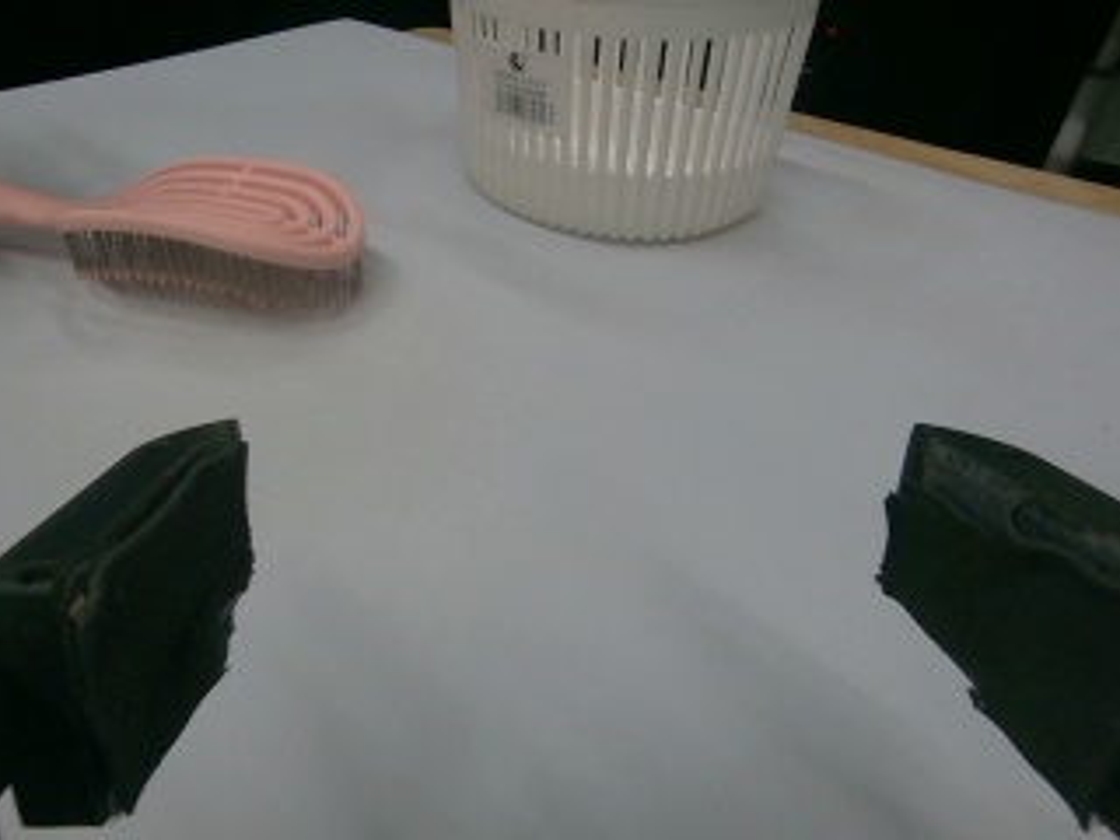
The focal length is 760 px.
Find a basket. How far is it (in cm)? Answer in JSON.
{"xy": [631, 141], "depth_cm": 29.4}
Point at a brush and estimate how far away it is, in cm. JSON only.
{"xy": [201, 218], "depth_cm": 27.6}
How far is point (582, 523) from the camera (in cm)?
20.5
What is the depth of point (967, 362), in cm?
26.1
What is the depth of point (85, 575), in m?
0.062
